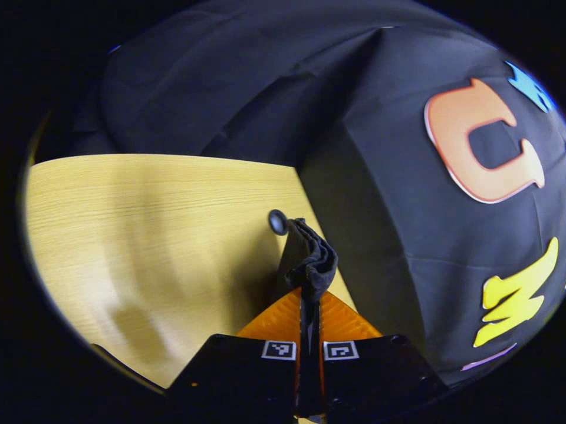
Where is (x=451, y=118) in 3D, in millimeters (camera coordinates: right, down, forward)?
(330, -227, 221)

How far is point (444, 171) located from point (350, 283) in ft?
1.206

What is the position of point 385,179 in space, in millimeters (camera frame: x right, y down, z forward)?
(202, -76, 331)

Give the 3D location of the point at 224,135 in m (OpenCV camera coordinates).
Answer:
(-0.198, -0.281, 0.551)

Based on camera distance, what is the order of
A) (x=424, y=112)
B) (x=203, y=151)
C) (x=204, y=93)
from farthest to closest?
(x=203, y=151) > (x=204, y=93) > (x=424, y=112)

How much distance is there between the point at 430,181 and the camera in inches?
10.97

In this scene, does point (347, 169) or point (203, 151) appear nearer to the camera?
point (347, 169)

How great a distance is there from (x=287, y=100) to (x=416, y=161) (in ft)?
1.212

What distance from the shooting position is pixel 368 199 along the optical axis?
1.174 ft

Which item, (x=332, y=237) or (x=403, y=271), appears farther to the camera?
(x=332, y=237)

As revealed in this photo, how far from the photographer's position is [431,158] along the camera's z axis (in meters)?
0.269

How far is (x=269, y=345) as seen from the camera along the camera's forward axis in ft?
0.207

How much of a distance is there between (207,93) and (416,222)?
61.9cm

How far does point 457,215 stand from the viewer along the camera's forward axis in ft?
0.823

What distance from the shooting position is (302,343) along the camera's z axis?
71 millimetres

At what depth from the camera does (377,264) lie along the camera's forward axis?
14.41 inches

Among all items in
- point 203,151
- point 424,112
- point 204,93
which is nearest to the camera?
point 424,112

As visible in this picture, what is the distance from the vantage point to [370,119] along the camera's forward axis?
0.325 m

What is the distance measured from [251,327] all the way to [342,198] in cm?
36.2

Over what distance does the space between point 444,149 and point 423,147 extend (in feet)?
0.160

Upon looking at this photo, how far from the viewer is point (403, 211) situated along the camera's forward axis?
318mm

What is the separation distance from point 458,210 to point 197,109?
698 mm

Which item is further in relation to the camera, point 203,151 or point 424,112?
point 203,151
